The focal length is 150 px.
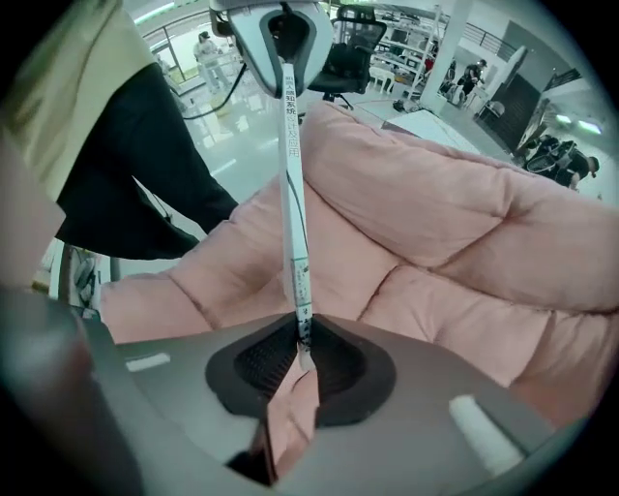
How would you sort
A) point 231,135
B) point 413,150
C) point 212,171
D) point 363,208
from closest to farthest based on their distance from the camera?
point 413,150 < point 363,208 < point 212,171 < point 231,135

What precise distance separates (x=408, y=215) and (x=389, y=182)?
0.06 m

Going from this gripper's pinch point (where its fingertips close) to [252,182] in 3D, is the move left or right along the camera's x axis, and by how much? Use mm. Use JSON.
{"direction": "left", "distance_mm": 355}

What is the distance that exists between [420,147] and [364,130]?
92mm

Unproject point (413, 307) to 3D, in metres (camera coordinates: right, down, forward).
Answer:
(0.176, 0.105, 0.198)

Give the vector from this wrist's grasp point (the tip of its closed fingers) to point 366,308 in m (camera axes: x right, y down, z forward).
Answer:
(0.127, 0.076, 0.159)

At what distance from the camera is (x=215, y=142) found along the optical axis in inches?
45.13

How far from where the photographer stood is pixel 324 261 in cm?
27.7

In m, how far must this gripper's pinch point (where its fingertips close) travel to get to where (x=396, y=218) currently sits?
0.21

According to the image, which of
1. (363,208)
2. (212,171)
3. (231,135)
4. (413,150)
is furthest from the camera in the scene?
(231,135)

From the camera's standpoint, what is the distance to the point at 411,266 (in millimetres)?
254

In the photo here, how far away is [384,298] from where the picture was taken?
0.808 feet

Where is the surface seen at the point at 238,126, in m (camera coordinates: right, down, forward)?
(-0.713, -1.241, 1.235)

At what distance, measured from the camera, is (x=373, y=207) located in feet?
0.75

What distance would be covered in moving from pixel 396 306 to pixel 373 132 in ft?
0.96

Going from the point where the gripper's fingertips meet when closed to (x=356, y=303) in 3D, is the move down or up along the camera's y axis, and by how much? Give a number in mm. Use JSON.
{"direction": "down", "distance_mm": 66}

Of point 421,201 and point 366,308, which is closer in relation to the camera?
point 421,201

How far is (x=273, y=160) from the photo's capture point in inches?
39.58

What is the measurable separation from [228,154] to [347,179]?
128.0cm

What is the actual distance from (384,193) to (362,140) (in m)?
0.09

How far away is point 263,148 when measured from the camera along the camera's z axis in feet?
3.49

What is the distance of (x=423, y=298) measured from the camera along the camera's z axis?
7.74 inches

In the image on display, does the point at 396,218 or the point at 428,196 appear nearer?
the point at 428,196

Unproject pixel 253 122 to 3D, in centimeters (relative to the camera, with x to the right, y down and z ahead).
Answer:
(-54.4, -127.2, 124.2)

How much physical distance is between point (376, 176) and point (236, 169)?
1.11 metres

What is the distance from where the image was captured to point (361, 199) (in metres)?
0.23

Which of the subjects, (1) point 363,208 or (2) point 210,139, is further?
(2) point 210,139
